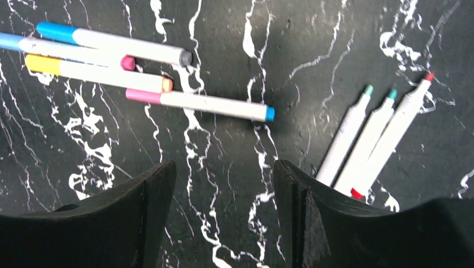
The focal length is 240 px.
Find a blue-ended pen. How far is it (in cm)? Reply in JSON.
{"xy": [159, 52], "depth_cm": 18.4}
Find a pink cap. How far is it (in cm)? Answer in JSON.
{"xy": [127, 63], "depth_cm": 18.9}
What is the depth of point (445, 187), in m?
0.206
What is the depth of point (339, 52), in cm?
17.7
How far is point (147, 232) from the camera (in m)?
0.100
